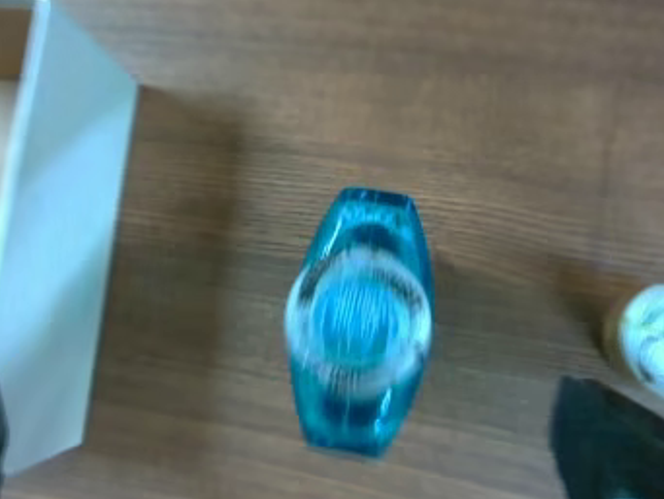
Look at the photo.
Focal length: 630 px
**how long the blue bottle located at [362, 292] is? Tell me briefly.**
Probably 70 millimeters.

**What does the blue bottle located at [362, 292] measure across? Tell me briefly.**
Around 31 millimeters, I'd say.

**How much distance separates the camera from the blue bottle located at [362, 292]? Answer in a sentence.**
The camera is 133 millimeters from the blue bottle located at [362, 292].

